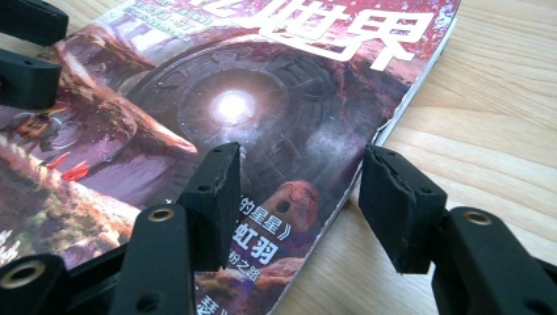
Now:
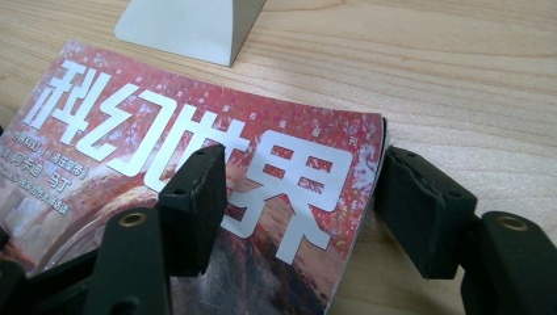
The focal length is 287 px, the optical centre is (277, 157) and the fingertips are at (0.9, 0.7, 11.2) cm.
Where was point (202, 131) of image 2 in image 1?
[310, 10]
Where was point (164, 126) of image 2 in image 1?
[279, 6]
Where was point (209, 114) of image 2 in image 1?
[316, 2]
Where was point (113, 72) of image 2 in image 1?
out of view
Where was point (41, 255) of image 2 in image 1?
[162, 62]
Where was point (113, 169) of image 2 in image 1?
[233, 23]
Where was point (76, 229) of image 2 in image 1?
[196, 50]
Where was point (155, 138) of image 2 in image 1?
[270, 11]
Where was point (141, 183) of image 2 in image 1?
[256, 32]
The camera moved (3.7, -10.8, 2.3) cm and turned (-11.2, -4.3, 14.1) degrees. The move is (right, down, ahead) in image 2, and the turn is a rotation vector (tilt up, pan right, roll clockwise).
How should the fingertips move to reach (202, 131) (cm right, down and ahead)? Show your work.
Match in image 1: (310, 10)
Lens distortion: small
With the camera's turn undone = (310, 10) rotated by (11.2, 4.3, -14.1) degrees = (288, -78)
Shift in y = -78 - 131 = -209 px
Pixels from centre = -78 - 157 = -235 px
Depth = (focal length * move down - pixels from centre * move ahead) / shift = (287 * (-10.8) - (-235) * 2.3) / (-209) = (-3099.6 - (-540.5)) / (-209) = -2559.1 / (-209) = 12.2 cm
Right of the camera = (x - centre x) * depth / focal length = (202 - 277) * 12.2 / 287 = -3.2 cm
Down from the camera = (y - centre y) * depth / focal length = (131 - 157) * 12.2 / 287 = -1.1 cm
From the fingertips = (right, down, depth) - fingertips = (-3.2, -1.1, 12.2) - (0.9, 0.7, 11.2) = (-4.1, -1.8, 1.0) cm
Would the fingertips close on that exact spot? maybe
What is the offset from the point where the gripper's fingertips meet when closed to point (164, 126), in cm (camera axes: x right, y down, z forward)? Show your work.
Match in image 1: (279, 6)
Lens distortion: small
With the camera's turn undone = (279, 6) rotated by (11.2, 4.3, -14.1) degrees = (253, -72)
Shift in y = -72 - 126 = -198 px
Pixels from centre = -72 - 157 = -229 px
Depth = (focal length * move down - pixels from centre * move ahead) / shift = (287 * (-10.8) - (-229) * 2.3) / (-198) = (-3099.6 - (-526.7)) / (-198) = -2572.9 / (-198) = 13.0 cm
Right of the camera = (x - centre x) * depth / focal length = (164 - 277) * 13.0 / 287 = -5.1 cm
Down from the camera = (y - centre y) * depth / focal length = (126 - 157) * 13.0 / 287 = -1.4 cm
From the fingertips = (right, down, depth) - fingertips = (-5.1, -1.4, 13.0) - (0.9, 0.7, 11.2) = (-6.0, -2.1, 1.8) cm
Would the fingertips close on that exact spot? no
